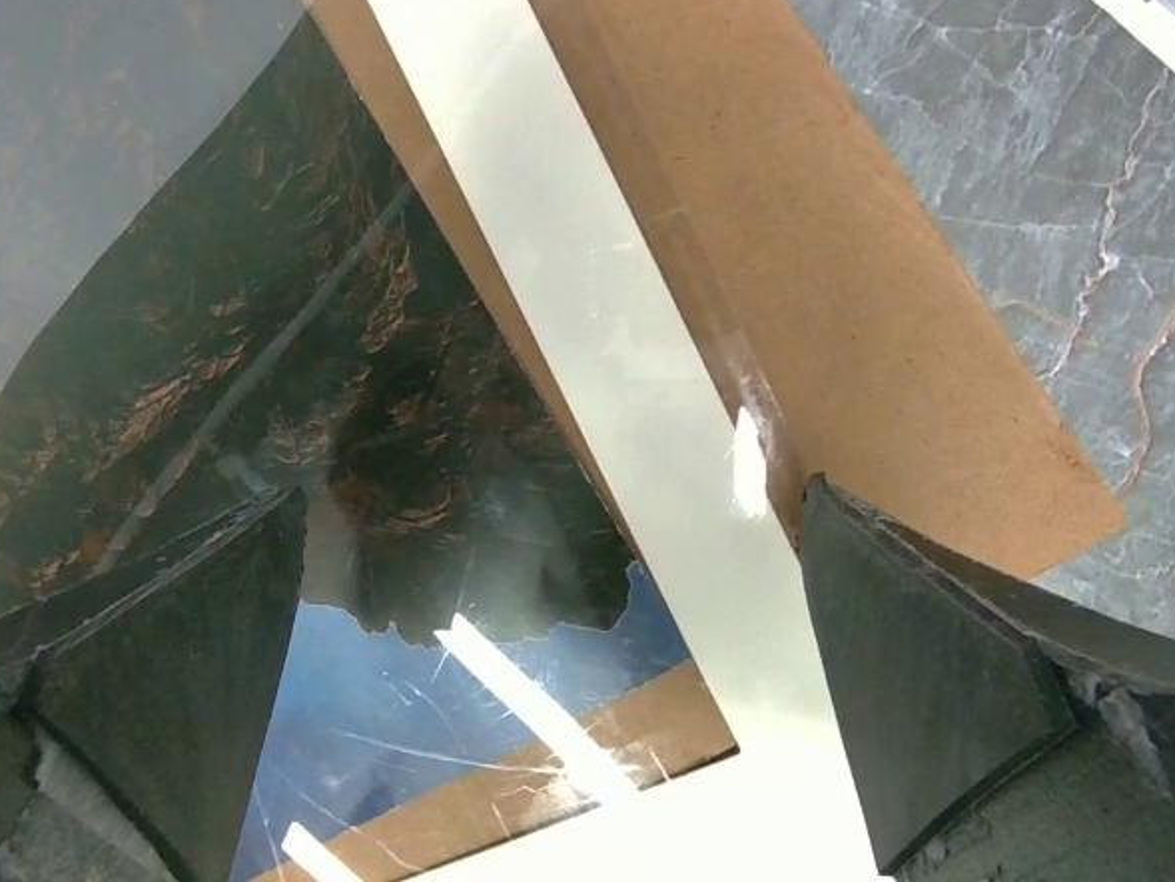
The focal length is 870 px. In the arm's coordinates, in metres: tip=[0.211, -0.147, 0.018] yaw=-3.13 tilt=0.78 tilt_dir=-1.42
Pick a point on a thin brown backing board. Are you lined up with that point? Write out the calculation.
Thin brown backing board: at (820, 282)
Going straight down, the gripper lands at: (559, 490)
Error right in the picture ≈ 0.045 m
Error up in the picture ≈ 0.038 m
Picture right, in the arm's axes = (cos(yaw), sin(yaw)) = (cos(-3.13), sin(-3.13)) = (-1.000, -0.012)
Picture up, in the arm's axes = (-sin(yaw), cos(yaw)) = (0.012, -1.000)
Move = error right × picture right + error up × picture up = 0.045 × (-1.000, -0.012) + 0.038 × (0.012, -1.000) = (-0.045, -0.039) m
Target = tip + move = (0.211, -0.147) + (-0.045, -0.039) = (0.166, -0.186) m
Length of the move = √((-0.045)² + (-0.039)²) = 0.060 m
Lined up (within 0.02 m)? 0.060 ≥ 0.02, so no
